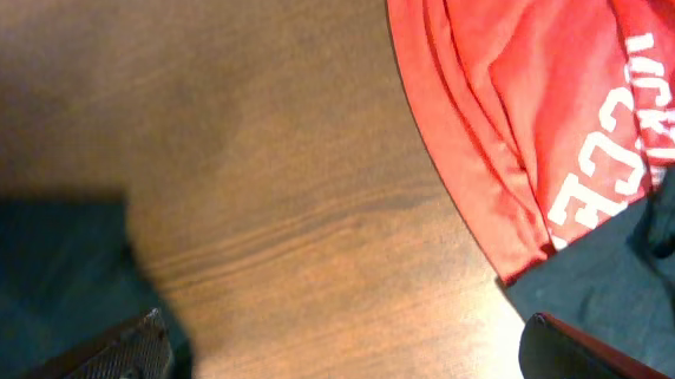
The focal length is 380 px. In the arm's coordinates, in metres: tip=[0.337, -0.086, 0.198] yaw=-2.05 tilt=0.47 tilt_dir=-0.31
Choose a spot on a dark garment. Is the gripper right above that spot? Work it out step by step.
Dark garment: pixel (631, 285)
Going straight down, the gripper lands at: (366, 243)
Offset right in the picture ~ 0.195 m
Offset up in the picture ~ -0.025 m
Picture right, in the arm's axes = (cos(yaw), sin(yaw)) = (cos(-2.05), sin(-2.05)) = (-0.461, -0.887)
Picture up, in the arm's axes = (-sin(yaw), cos(yaw)) = (0.887, -0.461)
Move = offset right * picture right + offset up * picture up = 0.195 * (-0.461, -0.887) + (-0.025) * (0.887, -0.461) = (-0.112, -0.161) m
Goal = tip + move = (0.337, -0.086) + (-0.112, -0.161) = (0.225, -0.247) m
Distance to move = sqrt((-0.112)**2 + (-0.161)**2) = 0.196 m
Lined up (within 0.02 m)? 0.196 >= 0.02, so no
